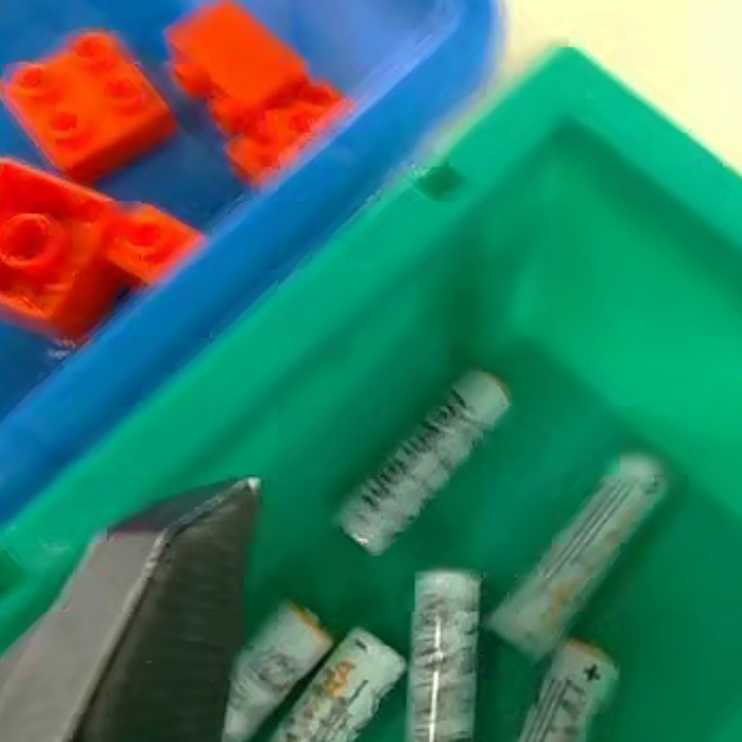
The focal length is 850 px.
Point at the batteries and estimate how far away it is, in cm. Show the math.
Position in the image: (441, 685)
Edges: (406, 691), (474, 694)
Size in the image = sqrt((474 - 406)**2 + (694 - 691)**2) = 68 px
True size ~ 1.5 cm
Distance from the camera = focal length * true size / size in the image = 850 * 1.5 / 68 = 18.8 cm
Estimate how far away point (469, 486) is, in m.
0.20
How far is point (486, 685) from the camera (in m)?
0.19
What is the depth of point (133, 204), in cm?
21.6
